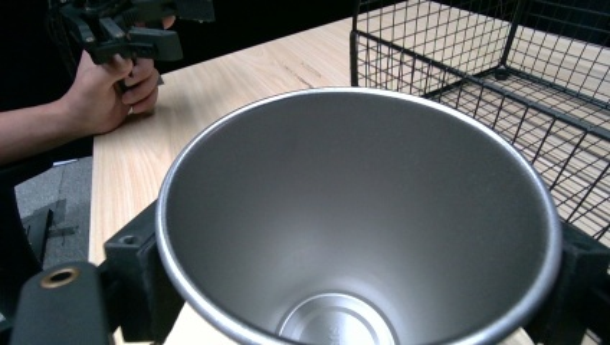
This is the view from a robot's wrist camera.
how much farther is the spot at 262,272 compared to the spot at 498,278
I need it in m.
0.031
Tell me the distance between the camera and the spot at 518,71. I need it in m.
0.357
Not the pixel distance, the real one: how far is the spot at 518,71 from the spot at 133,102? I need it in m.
0.446
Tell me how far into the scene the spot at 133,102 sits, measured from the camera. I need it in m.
0.360
